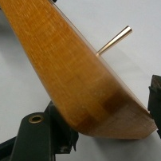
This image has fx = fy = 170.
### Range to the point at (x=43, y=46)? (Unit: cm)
7.1 centimetres.

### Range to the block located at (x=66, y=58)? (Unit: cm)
6.5 centimetres.

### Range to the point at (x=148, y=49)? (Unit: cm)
22.8 centimetres.

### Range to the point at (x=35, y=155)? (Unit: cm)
5.6 centimetres.

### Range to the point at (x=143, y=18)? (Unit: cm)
28.2 centimetres.

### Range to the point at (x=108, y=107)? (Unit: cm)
6.0 centimetres.

